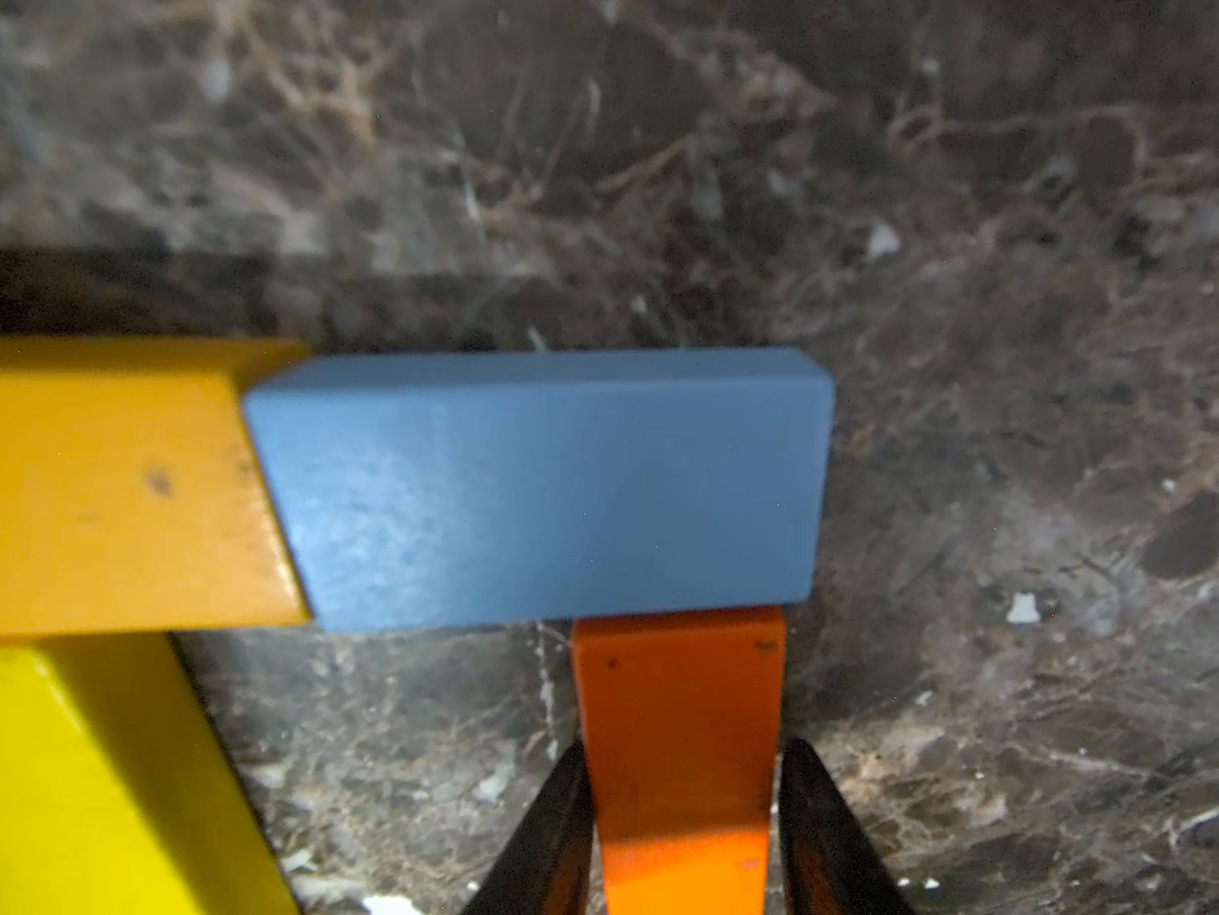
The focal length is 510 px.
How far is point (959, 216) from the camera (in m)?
0.064
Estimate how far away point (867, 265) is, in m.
0.066
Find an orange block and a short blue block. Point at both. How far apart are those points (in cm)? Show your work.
Orange block: pixel (677, 675), depth ≈ 7.3 cm
Short blue block: pixel (489, 487), depth ≈ 5.7 cm
Gap in the image plane ≈ 3.3 cm
Depth gap = 7.3 - 5.7 = 1.6 cm
Distance = √(gap in the image plane² + depth gap²) = √(3.3² + 1.6²) = 3.7 cm
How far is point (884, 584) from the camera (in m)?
0.087
